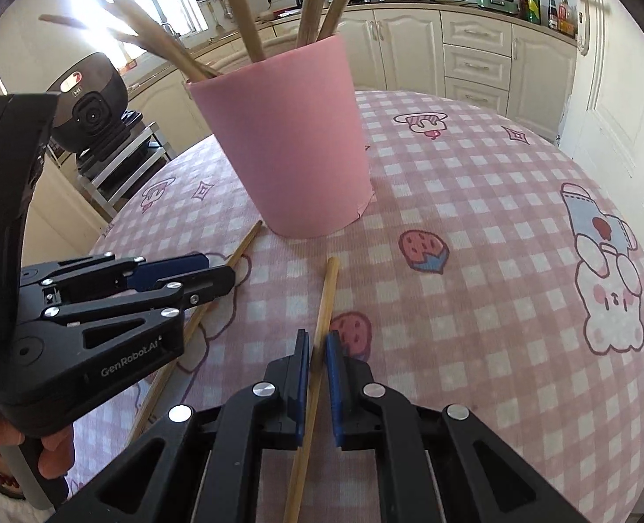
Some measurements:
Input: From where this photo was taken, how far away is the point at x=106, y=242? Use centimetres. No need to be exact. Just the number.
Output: 24
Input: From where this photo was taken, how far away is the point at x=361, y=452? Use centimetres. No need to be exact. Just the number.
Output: 9
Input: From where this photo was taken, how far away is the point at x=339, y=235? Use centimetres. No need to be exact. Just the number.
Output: 16
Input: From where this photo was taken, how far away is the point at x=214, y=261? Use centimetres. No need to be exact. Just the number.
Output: 18
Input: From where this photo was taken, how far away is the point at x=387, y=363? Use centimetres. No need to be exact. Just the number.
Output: 12
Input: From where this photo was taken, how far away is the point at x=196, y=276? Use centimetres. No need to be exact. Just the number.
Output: 13
